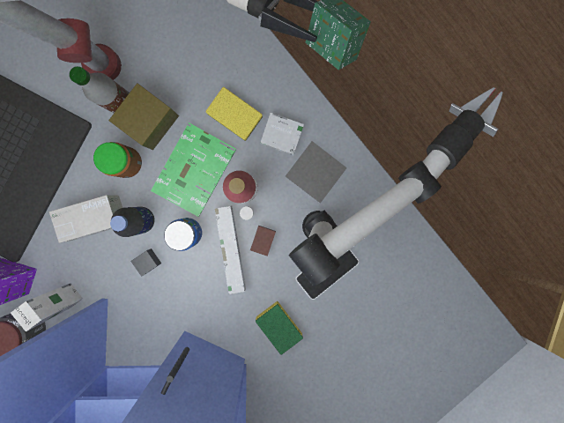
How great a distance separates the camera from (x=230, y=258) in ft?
3.38

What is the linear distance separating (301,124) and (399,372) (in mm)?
633

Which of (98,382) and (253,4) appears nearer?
(253,4)

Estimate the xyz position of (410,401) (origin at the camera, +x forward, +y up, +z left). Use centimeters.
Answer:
(108.8, -45.8, -31.0)

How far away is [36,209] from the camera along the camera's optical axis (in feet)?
3.44

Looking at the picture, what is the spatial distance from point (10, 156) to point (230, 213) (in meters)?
0.51

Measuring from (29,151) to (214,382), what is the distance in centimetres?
65.7

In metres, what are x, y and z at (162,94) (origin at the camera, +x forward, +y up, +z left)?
(1.060, 0.269, 0.274)

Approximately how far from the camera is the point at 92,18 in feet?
3.45

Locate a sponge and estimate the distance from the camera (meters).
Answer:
(233, 114), 1.036 meters

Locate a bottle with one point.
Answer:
[99,88]

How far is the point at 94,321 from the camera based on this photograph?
0.99 meters

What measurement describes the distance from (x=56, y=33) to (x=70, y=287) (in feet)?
1.78

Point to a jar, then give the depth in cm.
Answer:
[117, 159], 95.2 cm

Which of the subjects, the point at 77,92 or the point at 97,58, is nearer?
the point at 97,58

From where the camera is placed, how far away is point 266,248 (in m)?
1.04

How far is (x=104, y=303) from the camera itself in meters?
1.04

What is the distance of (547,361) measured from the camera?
3.252 ft

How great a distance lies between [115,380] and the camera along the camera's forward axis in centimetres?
105.8
